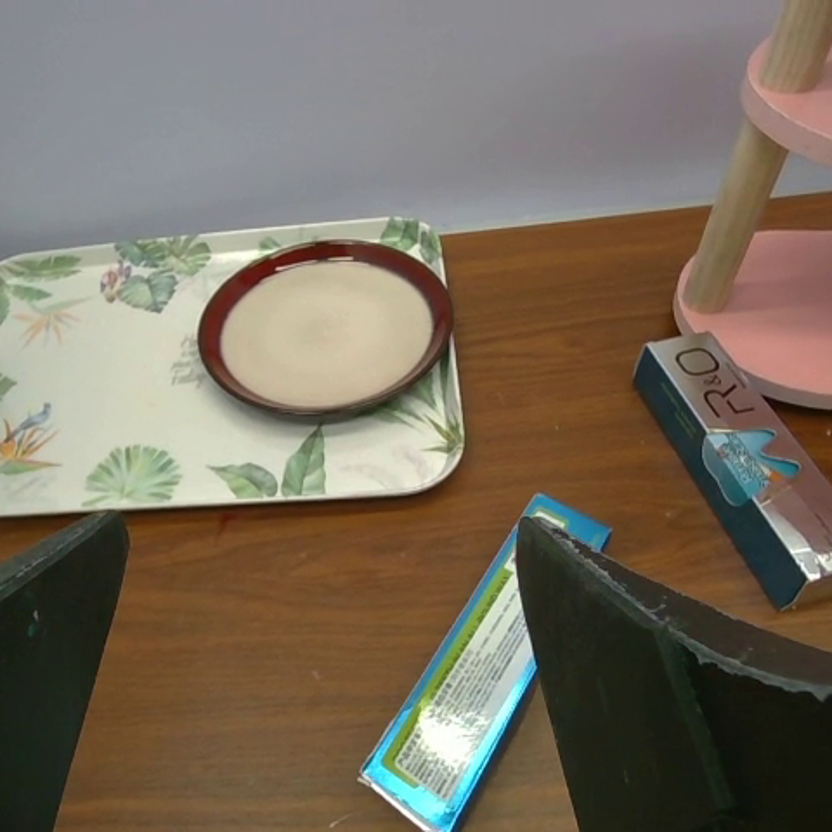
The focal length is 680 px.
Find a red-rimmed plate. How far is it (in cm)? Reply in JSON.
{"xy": [323, 328], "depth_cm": 55.1}
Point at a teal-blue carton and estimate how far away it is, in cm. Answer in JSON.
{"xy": [432, 758], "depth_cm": 31.9}
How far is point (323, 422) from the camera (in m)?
0.501
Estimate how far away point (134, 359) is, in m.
0.569
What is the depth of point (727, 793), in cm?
6.8
